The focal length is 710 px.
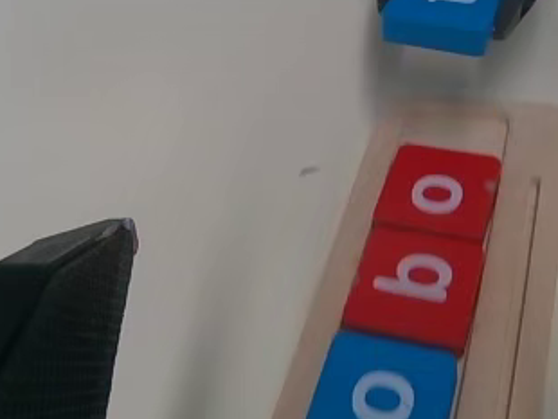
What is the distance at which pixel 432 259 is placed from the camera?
0.594 feet

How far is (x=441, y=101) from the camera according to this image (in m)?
0.229

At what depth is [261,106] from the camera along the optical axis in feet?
0.816

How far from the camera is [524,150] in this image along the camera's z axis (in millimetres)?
207

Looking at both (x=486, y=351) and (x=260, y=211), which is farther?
(x=260, y=211)

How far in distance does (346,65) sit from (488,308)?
11.4 centimetres

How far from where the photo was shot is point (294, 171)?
0.741ft

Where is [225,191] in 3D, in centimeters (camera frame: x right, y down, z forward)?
(-1.7, -0.6, 22.6)

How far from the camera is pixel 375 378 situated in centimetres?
16.4

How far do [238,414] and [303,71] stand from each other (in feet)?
0.427

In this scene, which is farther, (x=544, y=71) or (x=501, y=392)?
(x=544, y=71)

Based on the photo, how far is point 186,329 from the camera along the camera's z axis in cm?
19.5

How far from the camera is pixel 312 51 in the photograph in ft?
0.865

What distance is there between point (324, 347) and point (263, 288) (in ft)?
0.096

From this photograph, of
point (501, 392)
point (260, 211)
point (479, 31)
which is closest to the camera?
point (501, 392)

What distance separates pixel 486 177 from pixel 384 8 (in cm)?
5.8

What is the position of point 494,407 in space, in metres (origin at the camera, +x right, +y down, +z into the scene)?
(0.048, 0.045, 0.159)

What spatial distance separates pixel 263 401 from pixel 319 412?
0.067 feet

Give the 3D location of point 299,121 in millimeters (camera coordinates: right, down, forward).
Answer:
(7, -30, 240)

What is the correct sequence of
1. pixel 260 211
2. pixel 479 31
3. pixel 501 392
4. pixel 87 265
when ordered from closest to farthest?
1. pixel 87 265
2. pixel 501 392
3. pixel 479 31
4. pixel 260 211

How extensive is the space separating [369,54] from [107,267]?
0.181 metres

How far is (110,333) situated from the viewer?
9.6 cm
